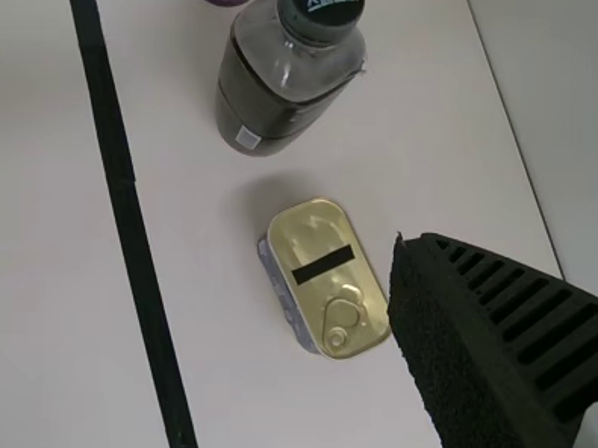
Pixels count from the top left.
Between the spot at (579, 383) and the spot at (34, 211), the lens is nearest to the spot at (579, 383).
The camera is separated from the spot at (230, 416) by 39.2 cm.
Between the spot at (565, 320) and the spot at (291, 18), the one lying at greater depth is the spot at (291, 18).
